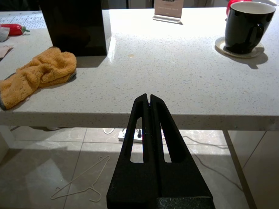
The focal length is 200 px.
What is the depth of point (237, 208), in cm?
97.8
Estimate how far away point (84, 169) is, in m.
1.121
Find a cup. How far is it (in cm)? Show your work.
Position in the image: (246, 25)
Endpoints: (226, 21), (264, 32)
Span in the image = sqrt((264 - 226)**2 + (32 - 21)**2) = 40 px
Actual span ~ 8.2 cm
Depth = focal length * actual span / span in the image = 200 * 8.2 / 40 = 41.0 cm
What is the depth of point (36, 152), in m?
1.226
